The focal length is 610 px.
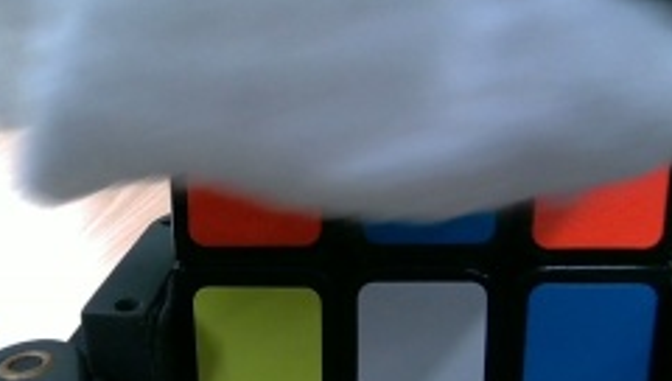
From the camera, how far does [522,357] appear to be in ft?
0.251

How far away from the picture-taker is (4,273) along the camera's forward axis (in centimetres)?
26.2

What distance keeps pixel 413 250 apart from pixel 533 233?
0.60 inches

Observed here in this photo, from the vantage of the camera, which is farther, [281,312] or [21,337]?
[21,337]

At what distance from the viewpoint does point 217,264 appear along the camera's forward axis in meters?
0.078

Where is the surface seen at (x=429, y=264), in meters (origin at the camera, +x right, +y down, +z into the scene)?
(0.012, 0.009, 0.077)

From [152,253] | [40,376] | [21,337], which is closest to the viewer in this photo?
[40,376]

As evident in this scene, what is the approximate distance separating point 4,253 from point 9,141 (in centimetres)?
11.1

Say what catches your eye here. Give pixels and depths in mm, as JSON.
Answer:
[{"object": "puzzle cube", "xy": [418, 376], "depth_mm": 78}]

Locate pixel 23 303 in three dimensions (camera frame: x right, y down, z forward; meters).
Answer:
(-0.127, 0.046, 0.244)

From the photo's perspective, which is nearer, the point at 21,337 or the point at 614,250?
the point at 614,250

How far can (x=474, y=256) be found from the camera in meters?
0.076

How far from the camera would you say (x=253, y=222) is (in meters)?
0.077

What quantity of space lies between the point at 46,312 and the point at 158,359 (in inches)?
7.64

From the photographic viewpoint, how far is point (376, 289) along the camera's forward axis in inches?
3.03

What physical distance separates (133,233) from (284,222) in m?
0.212

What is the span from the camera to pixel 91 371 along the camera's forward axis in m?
0.071

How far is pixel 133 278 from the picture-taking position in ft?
0.260
